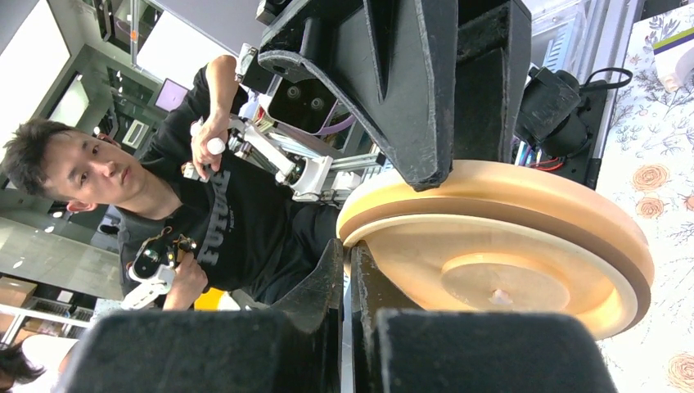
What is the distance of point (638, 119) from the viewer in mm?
459

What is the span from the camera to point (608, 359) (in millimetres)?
381

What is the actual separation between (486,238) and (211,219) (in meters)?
0.969

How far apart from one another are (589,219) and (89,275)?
16.590 feet

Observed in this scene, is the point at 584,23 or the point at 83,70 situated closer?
the point at 584,23

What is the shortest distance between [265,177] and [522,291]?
1.056m

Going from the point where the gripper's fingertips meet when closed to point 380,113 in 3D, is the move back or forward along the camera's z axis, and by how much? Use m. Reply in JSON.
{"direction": "back", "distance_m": 0.034}

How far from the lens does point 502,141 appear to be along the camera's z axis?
0.118 meters

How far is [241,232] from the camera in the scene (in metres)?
1.060

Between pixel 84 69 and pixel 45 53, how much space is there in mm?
423

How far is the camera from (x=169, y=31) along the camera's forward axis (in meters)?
2.386

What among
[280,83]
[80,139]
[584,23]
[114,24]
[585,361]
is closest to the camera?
[585,361]

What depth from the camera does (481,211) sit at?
0.100 meters

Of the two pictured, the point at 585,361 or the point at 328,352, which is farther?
the point at 328,352

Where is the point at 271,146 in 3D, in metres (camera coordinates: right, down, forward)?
(-0.252, -0.171, 1.127)

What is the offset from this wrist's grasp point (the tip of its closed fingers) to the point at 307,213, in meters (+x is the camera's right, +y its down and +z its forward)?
(-0.136, 0.022, 0.982)

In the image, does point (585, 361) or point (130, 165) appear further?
point (130, 165)

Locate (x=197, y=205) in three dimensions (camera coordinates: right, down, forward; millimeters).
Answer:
(-427, 13, 986)

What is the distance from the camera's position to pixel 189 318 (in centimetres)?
3.3

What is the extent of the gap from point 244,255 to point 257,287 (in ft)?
0.465

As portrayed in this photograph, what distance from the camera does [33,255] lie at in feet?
12.576

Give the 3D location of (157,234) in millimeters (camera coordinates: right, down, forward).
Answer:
(-549, 97, 1002)

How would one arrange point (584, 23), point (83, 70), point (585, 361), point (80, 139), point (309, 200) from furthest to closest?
point (83, 70) > point (309, 200) > point (80, 139) > point (584, 23) > point (585, 361)

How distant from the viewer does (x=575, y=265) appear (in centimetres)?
11.3

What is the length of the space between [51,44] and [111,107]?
869 mm

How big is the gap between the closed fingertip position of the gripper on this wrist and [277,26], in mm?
101

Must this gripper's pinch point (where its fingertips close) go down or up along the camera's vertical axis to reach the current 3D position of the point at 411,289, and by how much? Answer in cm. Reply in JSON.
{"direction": "down", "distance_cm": 2.4}
